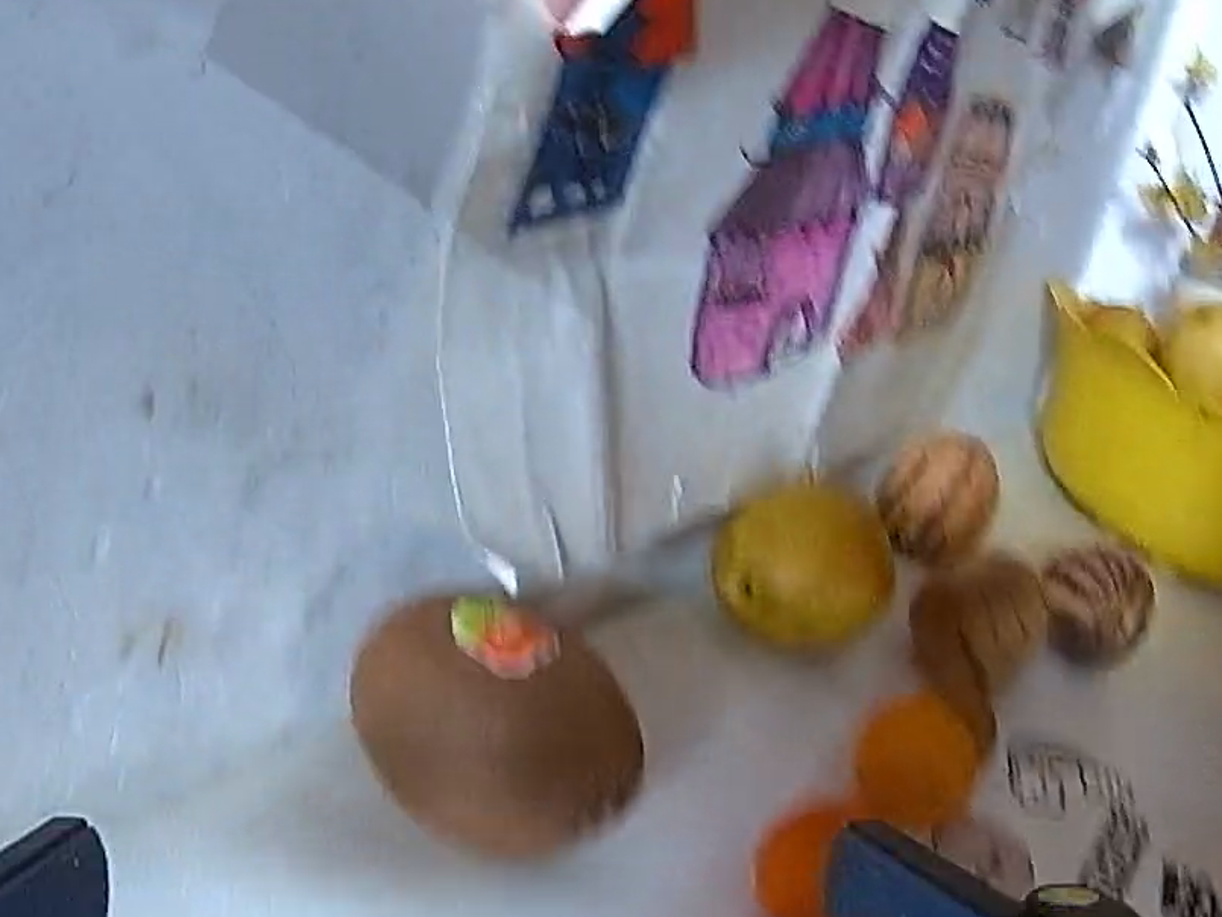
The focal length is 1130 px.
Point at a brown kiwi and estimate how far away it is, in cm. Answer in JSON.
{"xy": [494, 726], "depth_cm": 21.2}
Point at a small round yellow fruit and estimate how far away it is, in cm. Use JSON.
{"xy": [1218, 356], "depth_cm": 41.5}
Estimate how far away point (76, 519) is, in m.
0.181
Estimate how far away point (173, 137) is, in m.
0.157
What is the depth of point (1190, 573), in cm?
48.5
